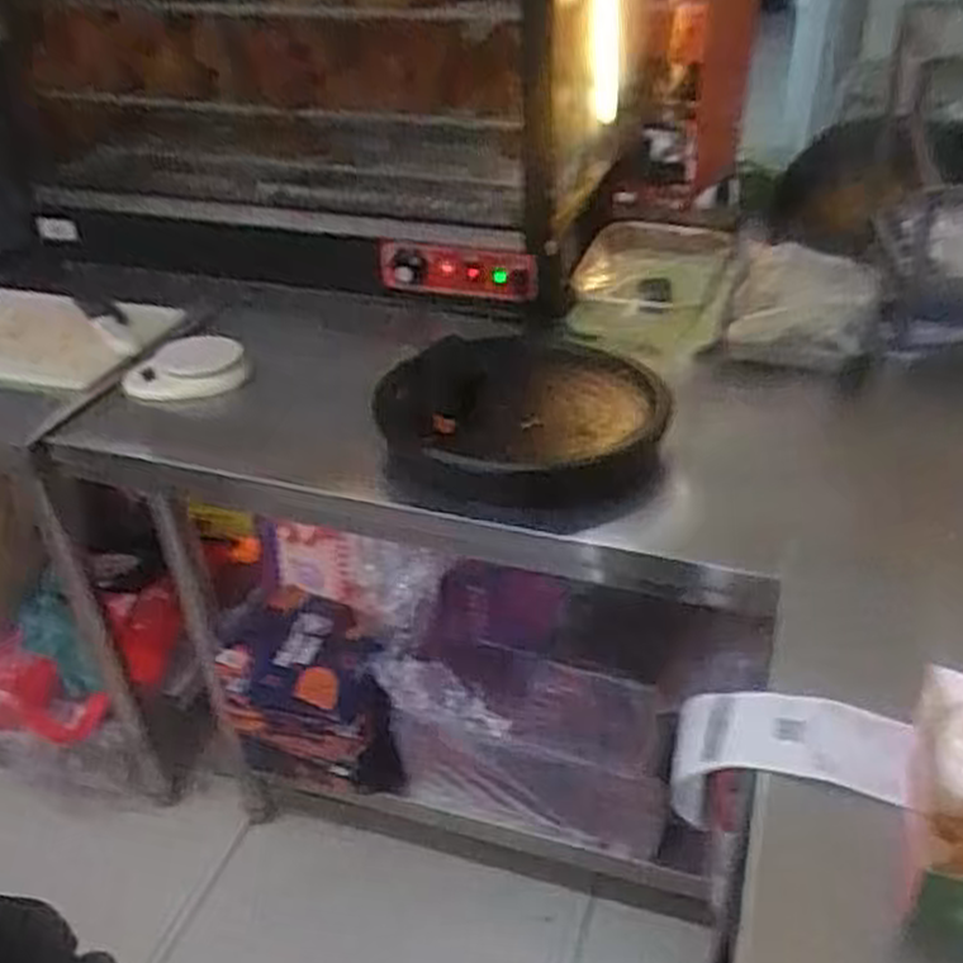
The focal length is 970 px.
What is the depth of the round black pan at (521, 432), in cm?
117.3
